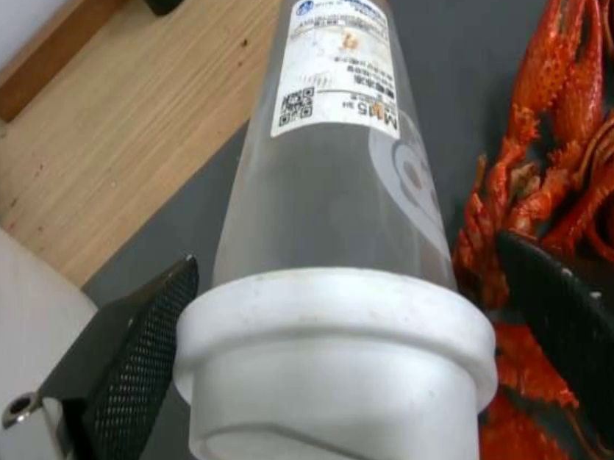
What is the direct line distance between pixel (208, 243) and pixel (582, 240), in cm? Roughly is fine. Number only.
19

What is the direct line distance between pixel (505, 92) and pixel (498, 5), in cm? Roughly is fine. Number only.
5

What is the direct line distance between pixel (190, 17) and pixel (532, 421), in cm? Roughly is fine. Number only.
31

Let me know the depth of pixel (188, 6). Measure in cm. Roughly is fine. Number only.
31

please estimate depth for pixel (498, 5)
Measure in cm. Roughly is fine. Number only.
20

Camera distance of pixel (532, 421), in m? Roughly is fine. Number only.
0.13

